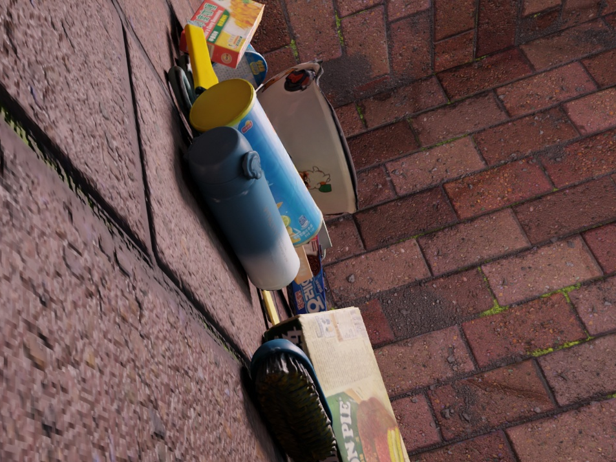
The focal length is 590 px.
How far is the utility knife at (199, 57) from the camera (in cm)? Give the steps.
Edges: (188, 23), (208, 88)
True span across the line of sight: about 7.8 cm
Span in pixels = sqrt((208 - 188)^2 + (88 - 23)^2) = 68 px
Distance from the camera = focal length * true span / span in pixels = 590 * 7.8 / 68 = 67.7 cm
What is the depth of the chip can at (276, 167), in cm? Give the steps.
Edges: (206, 89), (322, 224)
True span across the line of sight: about 19.7 cm
Span in pixels = sqrt((322 - 206)^2 + (224 - 89)^2) = 178 px
Distance from the camera = focal length * true span / span in pixels = 590 * 19.7 / 178 = 65.3 cm
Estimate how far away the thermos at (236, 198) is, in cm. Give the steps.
Edges: (208, 131), (285, 285)
True span across the line of sight: about 17.8 cm
Span in pixels = sqrt((285 - 208)^2 + (285 - 131)^2) = 172 px
Distance from the camera = focal length * true span / span in pixels = 590 * 17.8 / 172 = 61.1 cm
